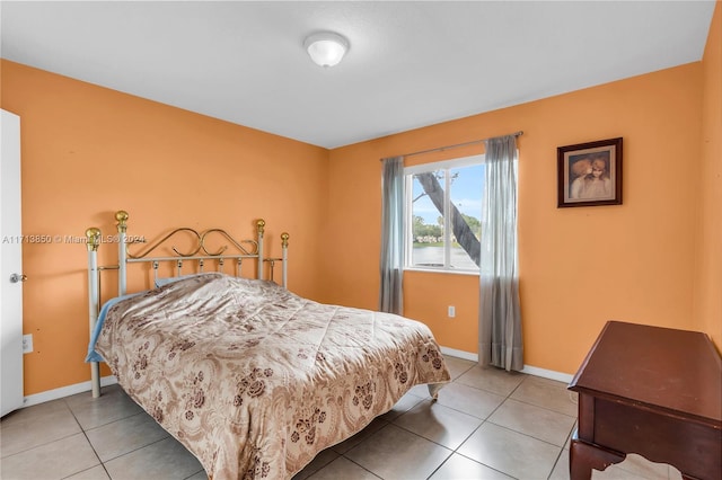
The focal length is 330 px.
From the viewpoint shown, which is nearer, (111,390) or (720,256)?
(720,256)

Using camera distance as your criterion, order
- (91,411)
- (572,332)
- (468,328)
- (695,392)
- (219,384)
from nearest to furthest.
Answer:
(695,392), (219,384), (91,411), (572,332), (468,328)

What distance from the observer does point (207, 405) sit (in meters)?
1.44

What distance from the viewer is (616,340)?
148cm

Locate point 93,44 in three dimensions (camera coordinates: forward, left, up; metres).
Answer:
(2.10, 1.71, 1.25)

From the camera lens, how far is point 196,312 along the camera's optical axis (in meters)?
2.47

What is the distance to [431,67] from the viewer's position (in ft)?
7.73

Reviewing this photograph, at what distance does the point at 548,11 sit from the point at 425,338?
2082mm

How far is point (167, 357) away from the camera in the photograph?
1747 millimetres

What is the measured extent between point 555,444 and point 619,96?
2544 millimetres

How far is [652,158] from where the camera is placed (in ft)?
7.97

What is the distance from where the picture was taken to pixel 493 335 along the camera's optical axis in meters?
3.08

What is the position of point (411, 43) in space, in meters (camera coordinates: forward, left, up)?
(2.07, -0.32, 1.24)

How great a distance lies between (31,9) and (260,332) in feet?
7.10

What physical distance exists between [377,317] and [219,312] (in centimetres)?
120

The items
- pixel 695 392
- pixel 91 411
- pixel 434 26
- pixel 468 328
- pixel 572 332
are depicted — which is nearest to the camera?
pixel 695 392

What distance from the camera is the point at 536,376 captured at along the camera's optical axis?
9.57 ft

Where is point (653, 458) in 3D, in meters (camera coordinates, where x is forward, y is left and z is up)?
(0.92, -0.81, -0.61)

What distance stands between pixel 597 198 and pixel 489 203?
84 cm

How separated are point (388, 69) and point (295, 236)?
2403mm

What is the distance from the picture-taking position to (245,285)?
9.95 feet

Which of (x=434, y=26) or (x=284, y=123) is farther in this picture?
(x=284, y=123)

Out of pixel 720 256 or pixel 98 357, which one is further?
pixel 98 357
